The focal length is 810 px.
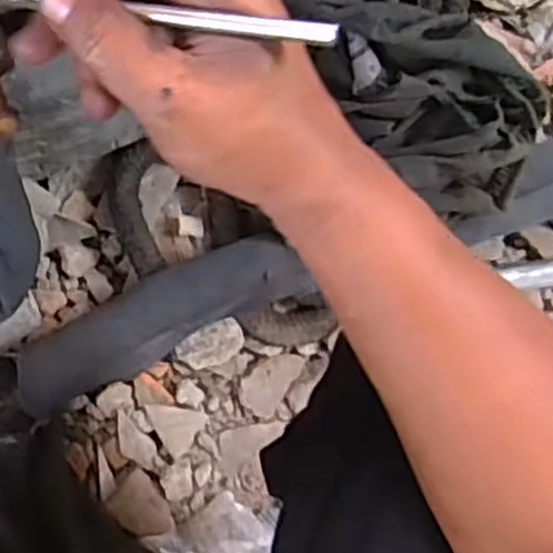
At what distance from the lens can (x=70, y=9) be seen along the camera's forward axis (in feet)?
0.856

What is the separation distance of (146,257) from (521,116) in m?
0.308

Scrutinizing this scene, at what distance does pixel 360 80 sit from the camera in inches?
23.53

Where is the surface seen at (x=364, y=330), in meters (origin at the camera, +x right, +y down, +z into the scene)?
(0.031, 0.018, 0.305)

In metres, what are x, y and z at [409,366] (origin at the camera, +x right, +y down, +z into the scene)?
(0.045, 0.029, 0.299)

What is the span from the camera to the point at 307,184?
0.935 feet

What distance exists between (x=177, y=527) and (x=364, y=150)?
1.487 feet

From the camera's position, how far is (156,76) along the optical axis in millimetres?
260

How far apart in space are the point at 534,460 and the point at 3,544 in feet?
1.406

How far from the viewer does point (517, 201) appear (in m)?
0.670

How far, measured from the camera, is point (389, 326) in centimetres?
29.7

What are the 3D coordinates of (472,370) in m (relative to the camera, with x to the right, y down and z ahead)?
(0.065, 0.030, 0.291)

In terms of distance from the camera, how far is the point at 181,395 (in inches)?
26.67

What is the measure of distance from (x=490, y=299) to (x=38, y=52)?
0.617 ft

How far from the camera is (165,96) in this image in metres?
0.261

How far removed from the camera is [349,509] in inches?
14.68
